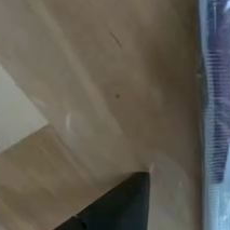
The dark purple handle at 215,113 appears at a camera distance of 8.7 centimetres.
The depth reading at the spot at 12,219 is 10.1 centimetres.
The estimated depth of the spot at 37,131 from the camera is 9.2 centimetres.
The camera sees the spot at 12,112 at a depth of 9.0 centimetres.
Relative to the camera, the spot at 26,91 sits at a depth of 8.8 centimetres.
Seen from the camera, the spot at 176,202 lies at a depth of 10.2 centimetres.
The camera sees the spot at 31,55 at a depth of 8.5 centimetres.
